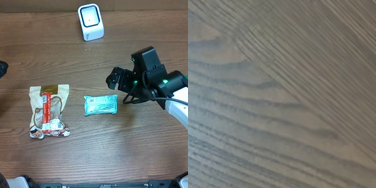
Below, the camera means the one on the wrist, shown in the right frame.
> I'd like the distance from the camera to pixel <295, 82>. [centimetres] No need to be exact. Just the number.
36
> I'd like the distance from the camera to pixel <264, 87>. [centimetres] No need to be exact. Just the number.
34
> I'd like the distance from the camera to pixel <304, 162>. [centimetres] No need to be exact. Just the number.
36
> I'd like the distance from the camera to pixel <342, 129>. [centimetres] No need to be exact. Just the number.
39
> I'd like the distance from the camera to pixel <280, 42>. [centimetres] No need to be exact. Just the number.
35
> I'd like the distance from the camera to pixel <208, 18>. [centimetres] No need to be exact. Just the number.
31
